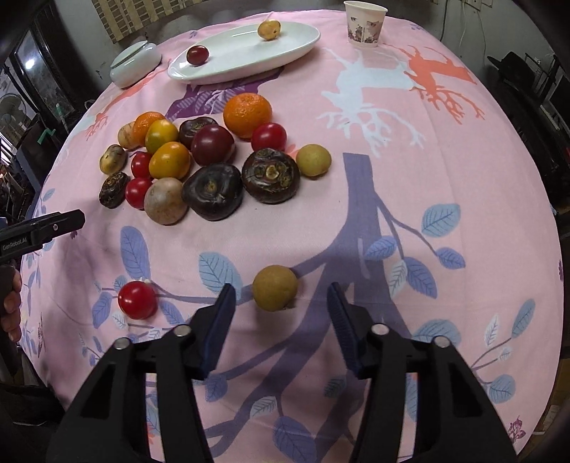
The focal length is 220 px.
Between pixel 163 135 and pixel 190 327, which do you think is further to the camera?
pixel 163 135

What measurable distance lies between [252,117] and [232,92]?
0.346ft

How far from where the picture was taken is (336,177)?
16.8 centimetres

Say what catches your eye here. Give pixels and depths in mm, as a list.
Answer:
- dark red fruit (198, 55): 257 mm
- small yellow-brown fruit (274, 287): 125 mm

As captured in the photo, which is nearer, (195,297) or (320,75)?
(195,297)

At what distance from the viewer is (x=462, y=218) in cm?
13.6

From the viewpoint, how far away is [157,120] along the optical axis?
181 mm

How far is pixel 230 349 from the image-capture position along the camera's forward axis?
0.432 ft

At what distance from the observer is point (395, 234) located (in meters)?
0.14

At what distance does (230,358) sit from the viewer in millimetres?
129

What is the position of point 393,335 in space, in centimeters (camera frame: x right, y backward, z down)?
(4.2, -6.9, 3.9)

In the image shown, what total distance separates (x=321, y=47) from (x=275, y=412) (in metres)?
0.46

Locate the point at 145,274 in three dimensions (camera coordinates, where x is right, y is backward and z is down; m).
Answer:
(-0.118, -0.161, 0.036)

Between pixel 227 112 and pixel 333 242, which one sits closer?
pixel 333 242

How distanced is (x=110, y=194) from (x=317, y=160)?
0.709 feet

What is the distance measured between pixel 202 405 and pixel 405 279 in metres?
0.17

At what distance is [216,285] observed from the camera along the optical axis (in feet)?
0.49

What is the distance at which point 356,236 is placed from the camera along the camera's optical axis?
0.490ft
